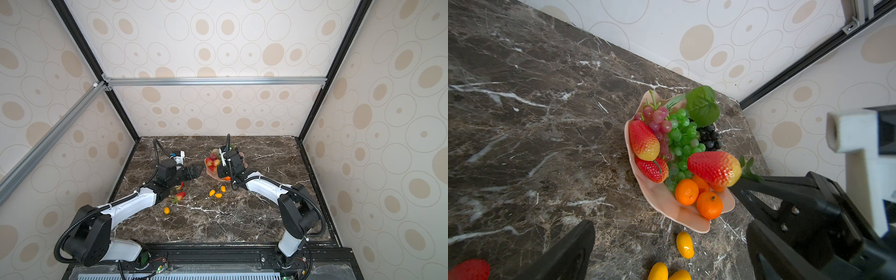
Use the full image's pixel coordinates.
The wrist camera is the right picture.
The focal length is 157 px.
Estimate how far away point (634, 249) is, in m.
0.228
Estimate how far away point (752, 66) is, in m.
0.598
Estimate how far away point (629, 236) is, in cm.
23.1
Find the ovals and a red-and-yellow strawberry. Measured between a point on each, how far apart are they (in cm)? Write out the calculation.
Ovals: at (685, 244), depth ≈ 25.7 cm
Red-and-yellow strawberry: at (713, 167), depth ≈ 17.0 cm
Offset across the image ≈ 13.4 cm
Depth offset = 25.7 - 17.0 = 8.7 cm
Distance = √(offset across the image² + depth offset²) = √(13.4² + 8.7²) = 16.0 cm
